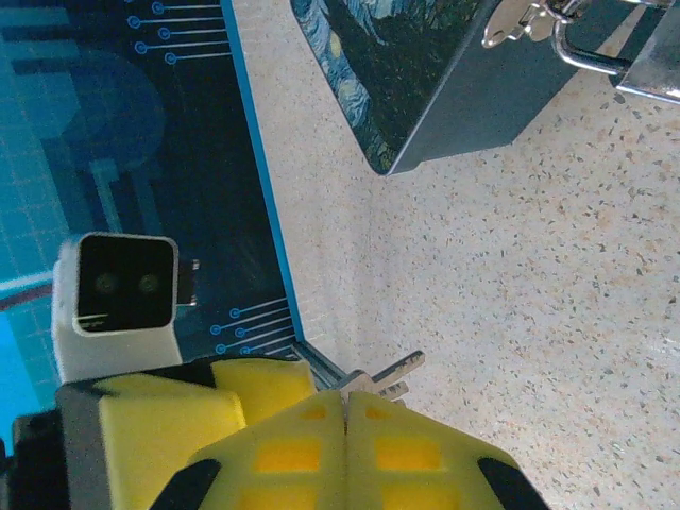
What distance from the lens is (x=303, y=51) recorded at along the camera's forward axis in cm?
40.9

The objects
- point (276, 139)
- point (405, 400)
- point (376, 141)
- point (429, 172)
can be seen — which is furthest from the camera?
point (276, 139)

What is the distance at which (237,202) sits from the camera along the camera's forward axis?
28.42 inches

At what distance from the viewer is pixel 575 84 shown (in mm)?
172

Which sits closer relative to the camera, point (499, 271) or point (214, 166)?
point (499, 271)

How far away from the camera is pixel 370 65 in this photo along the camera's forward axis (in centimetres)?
17.1

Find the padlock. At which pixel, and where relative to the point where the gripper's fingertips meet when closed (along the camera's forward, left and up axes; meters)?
(648,69), offset (0.032, -0.092, 0.092)

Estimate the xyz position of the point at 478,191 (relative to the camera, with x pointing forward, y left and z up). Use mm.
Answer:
(239, -79, 39)

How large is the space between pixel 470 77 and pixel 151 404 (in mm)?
142

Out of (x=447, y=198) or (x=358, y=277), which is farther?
(x=358, y=277)

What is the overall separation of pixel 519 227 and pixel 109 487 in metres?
0.204

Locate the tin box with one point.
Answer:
[425,85]

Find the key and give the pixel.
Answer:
[398, 367]

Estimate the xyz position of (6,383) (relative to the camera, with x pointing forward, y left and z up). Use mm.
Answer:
(593, 482, -178)

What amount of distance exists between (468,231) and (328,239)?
23.8 cm

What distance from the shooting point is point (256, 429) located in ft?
0.238

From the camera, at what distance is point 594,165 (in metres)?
0.173

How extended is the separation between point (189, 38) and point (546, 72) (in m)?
0.660

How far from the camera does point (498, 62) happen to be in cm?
13.9

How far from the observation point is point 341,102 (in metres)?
0.201
